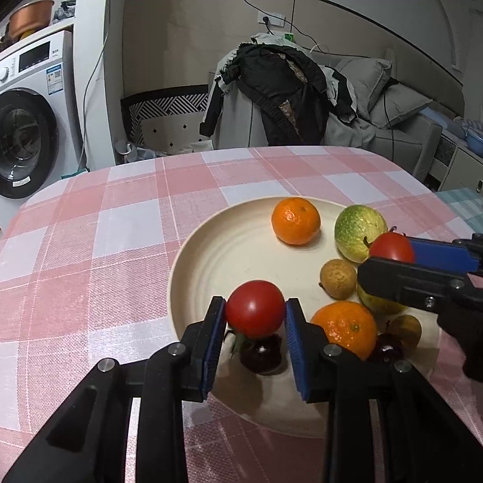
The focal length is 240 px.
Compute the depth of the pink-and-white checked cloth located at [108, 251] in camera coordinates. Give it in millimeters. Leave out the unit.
187
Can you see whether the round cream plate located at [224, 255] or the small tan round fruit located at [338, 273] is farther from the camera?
round cream plate
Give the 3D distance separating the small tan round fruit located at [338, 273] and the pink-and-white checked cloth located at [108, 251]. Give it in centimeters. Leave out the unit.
19.4
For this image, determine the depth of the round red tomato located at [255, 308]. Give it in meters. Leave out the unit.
0.106
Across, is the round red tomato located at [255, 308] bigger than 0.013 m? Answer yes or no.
Yes
